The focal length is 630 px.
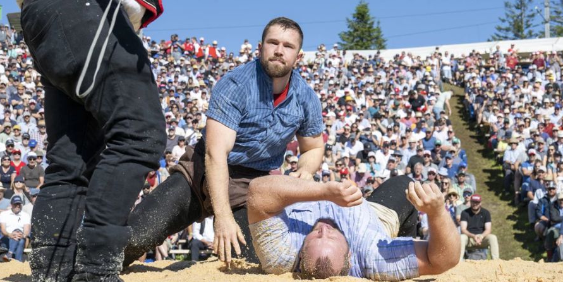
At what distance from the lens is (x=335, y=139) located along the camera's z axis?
596 inches

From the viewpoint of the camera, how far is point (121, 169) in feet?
8.48

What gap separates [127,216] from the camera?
2.66m

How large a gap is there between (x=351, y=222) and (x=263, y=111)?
942mm

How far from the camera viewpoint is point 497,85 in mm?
21027

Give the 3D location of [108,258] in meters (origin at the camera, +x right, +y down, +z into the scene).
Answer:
(-0.72, 0.49, 2.60)

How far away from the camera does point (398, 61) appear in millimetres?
26617

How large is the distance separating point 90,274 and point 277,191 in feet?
3.91

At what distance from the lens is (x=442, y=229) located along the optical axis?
10.7 ft

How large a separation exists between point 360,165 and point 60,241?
10.3 metres

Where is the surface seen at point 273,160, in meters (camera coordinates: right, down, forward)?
(-0.05, 0.14, 4.43)

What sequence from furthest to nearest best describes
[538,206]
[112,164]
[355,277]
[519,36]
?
[519,36]
[538,206]
[355,277]
[112,164]

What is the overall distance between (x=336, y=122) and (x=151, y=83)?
13445 mm

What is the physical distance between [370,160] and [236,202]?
9089 mm

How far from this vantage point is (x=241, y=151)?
13.8 feet

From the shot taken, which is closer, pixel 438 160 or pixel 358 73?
pixel 438 160

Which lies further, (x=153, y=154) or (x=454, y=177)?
(x=454, y=177)

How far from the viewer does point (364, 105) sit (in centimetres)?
1885

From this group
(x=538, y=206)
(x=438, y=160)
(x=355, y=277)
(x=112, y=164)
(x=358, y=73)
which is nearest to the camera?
(x=112, y=164)

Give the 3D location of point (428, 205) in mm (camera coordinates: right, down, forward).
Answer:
(746, 330, 3194)

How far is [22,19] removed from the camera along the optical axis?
8.77 ft

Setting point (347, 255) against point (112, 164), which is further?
point (347, 255)

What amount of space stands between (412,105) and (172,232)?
15.6 meters
